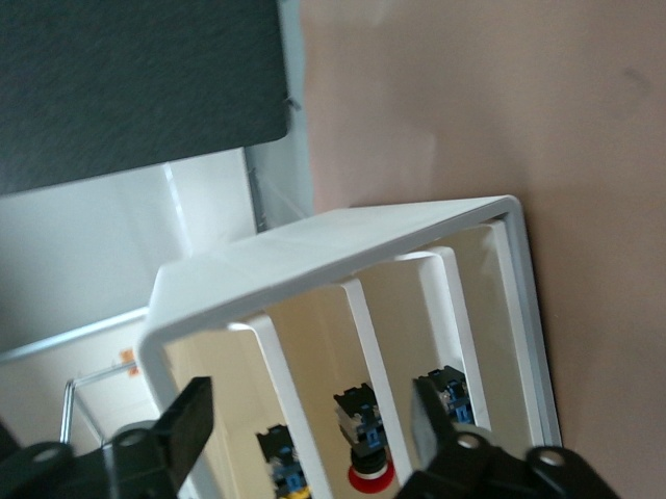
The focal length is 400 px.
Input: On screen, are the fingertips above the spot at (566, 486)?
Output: yes
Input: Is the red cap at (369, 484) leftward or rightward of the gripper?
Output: right
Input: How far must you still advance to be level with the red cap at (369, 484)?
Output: approx. 0.142 m
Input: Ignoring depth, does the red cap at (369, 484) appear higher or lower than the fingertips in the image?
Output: lower
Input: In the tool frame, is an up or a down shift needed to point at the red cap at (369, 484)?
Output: down
